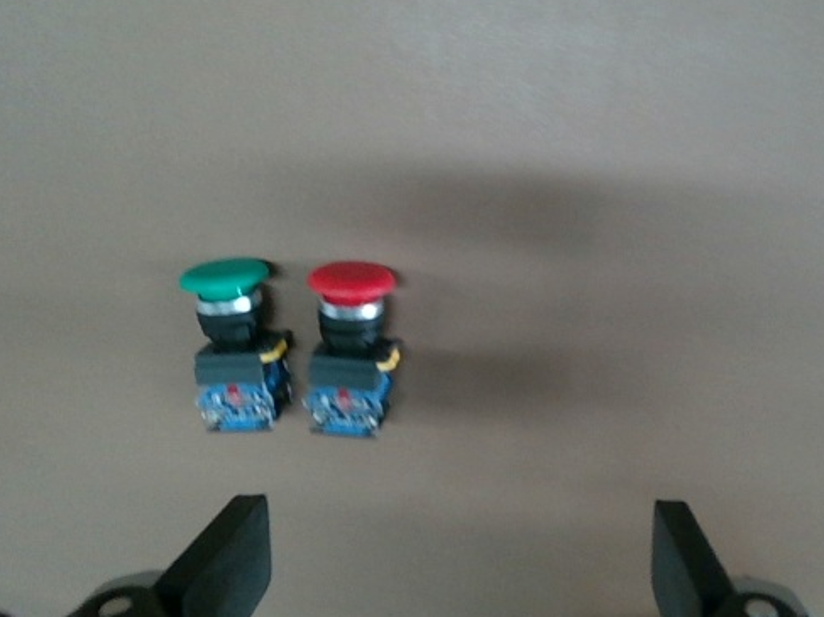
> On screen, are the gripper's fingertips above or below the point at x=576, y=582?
above
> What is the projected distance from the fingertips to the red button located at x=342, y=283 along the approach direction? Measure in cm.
13.1 centimeters
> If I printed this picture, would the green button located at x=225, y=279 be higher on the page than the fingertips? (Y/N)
Y
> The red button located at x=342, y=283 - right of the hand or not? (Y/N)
N
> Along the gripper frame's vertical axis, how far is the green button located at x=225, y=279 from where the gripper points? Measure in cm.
4.4 centimeters up
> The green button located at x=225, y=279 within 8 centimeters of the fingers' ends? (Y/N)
N
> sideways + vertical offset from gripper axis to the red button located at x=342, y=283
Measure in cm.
6.2 centimeters left / 4.3 centimeters up
